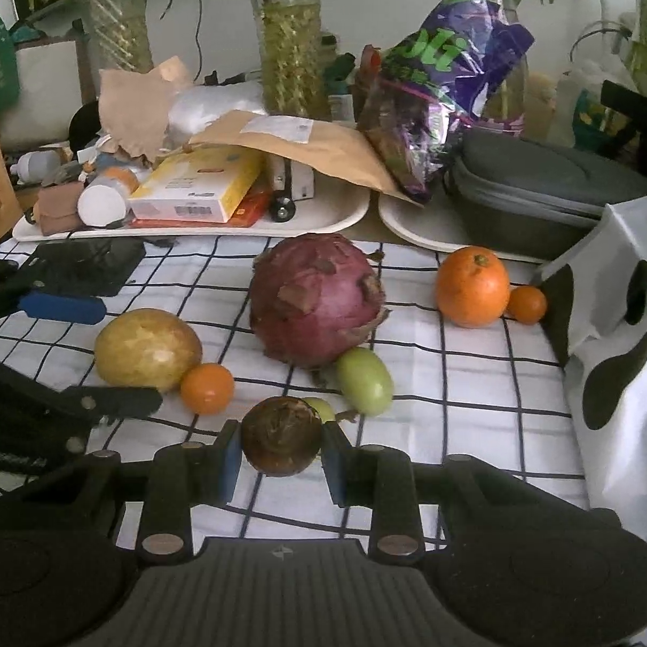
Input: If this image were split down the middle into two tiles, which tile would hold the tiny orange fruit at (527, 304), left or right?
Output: right
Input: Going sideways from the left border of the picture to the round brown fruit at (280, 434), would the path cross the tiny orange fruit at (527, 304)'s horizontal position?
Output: no
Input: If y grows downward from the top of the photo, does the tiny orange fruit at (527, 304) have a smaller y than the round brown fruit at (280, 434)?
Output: yes
